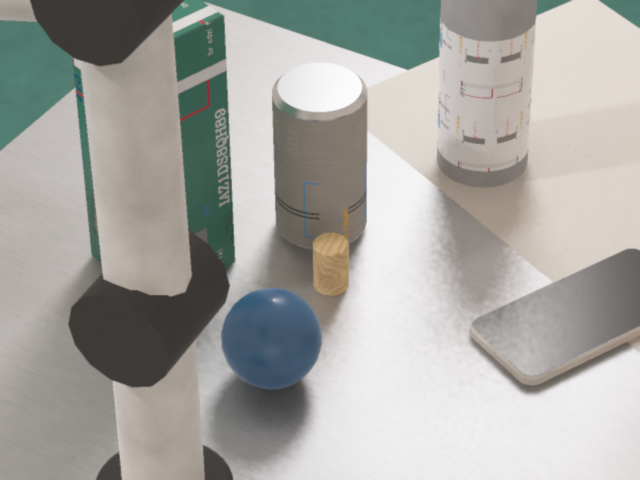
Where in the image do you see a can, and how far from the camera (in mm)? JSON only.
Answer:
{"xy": [320, 153], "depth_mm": 1558}

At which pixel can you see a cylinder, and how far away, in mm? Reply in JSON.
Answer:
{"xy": [331, 264], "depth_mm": 1560}

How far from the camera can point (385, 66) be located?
179.3cm

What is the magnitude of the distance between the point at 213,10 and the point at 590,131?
14.73 inches

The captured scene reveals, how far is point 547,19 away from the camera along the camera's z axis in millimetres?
1841

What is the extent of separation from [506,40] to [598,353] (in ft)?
0.764

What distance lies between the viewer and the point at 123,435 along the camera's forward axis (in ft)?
4.417

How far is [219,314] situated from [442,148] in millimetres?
226

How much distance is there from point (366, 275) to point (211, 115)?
0.562 ft

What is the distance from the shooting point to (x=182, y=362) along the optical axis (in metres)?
1.306

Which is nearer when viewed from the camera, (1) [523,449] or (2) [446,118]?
(1) [523,449]

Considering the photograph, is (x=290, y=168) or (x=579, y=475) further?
(x=290, y=168)

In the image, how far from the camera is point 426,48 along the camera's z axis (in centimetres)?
338.1

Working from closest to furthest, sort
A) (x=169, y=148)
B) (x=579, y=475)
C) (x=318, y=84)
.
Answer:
(x=169, y=148) < (x=579, y=475) < (x=318, y=84)

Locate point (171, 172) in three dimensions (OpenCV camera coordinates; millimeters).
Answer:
(-80, -36, 1222)

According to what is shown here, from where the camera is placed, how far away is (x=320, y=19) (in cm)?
344.4

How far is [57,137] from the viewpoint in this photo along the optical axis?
5.660 ft

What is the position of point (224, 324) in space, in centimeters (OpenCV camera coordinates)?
(-6.3, 5.5, 148.7)

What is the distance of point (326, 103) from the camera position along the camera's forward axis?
154.8 centimetres
